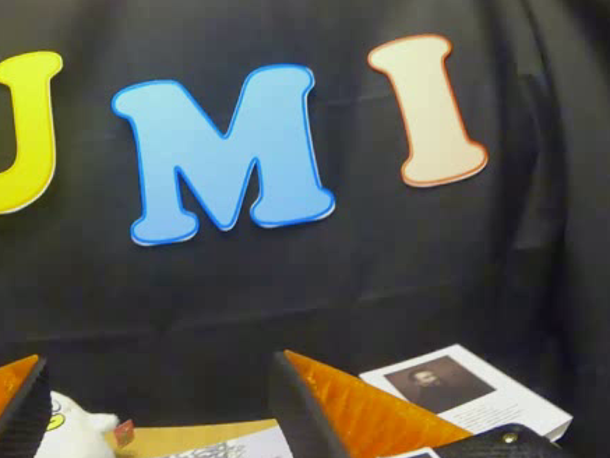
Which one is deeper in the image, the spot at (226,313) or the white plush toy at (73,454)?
the spot at (226,313)
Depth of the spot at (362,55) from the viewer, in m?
approximately 0.766 metres
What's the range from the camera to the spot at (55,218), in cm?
approximately 68.6 centimetres
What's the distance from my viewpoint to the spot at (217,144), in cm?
approximately 72.0 centimetres
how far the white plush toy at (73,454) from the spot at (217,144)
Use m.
approximately 0.566 metres
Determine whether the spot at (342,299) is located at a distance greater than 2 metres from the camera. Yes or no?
no
